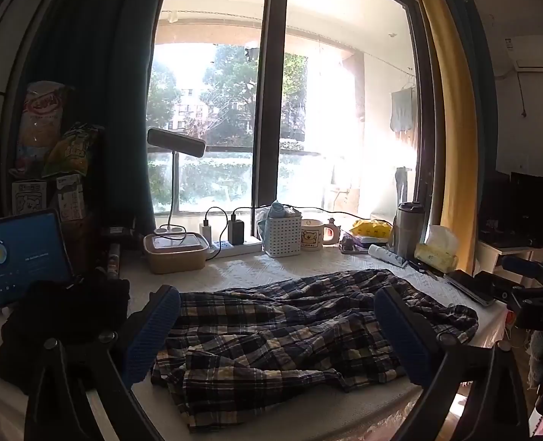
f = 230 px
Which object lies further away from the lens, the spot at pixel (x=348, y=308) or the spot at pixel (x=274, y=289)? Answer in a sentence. In this photo, of the spot at pixel (x=348, y=308) and the spot at pixel (x=274, y=289), the more distant one is the spot at pixel (x=274, y=289).
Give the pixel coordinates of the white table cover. (x=280, y=265)
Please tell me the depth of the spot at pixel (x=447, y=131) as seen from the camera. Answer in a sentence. The spot at pixel (x=447, y=131) has a depth from the camera of 727 millimetres.
